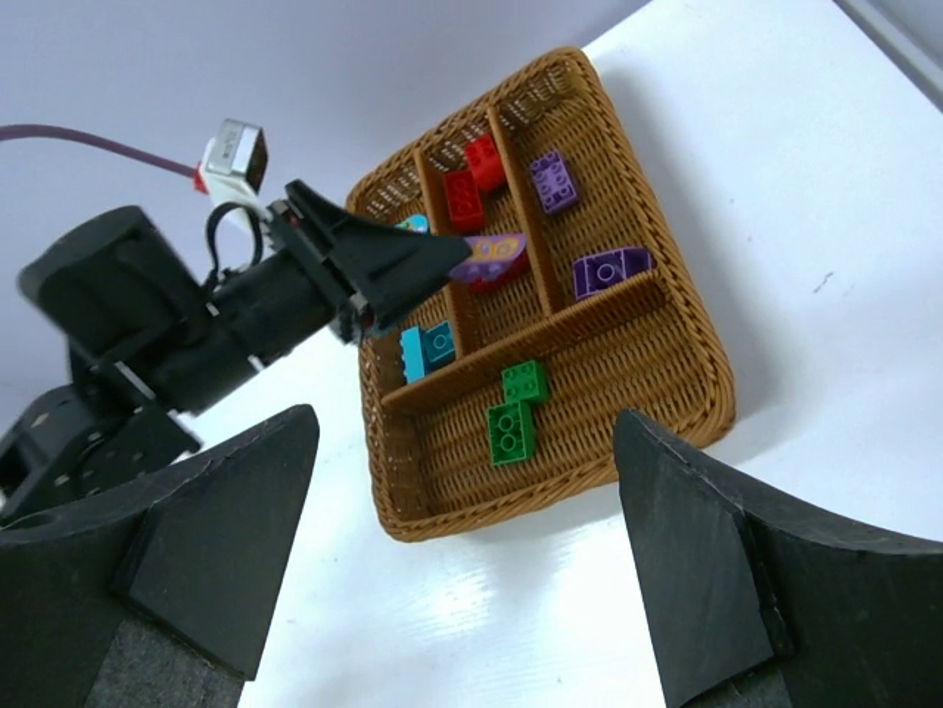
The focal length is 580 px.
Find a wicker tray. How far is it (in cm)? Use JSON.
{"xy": [637, 345], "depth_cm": 45.8}
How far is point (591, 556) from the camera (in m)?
0.43
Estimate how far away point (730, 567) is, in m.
0.08
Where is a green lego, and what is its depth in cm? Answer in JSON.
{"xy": [512, 438], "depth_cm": 47.6}
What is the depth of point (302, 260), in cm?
34.9
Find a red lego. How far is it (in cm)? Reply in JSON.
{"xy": [482, 155], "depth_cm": 57.4}
